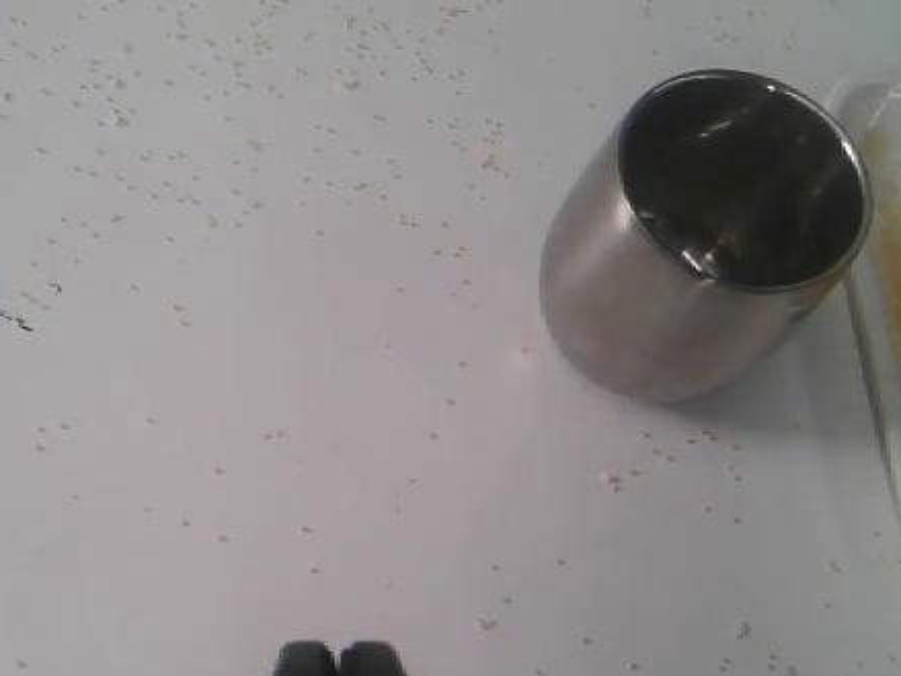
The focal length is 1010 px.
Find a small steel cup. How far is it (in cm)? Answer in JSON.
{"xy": [719, 214], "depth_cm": 29.5}
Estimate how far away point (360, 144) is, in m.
0.337
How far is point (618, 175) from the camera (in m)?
0.249
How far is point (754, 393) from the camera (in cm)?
31.6
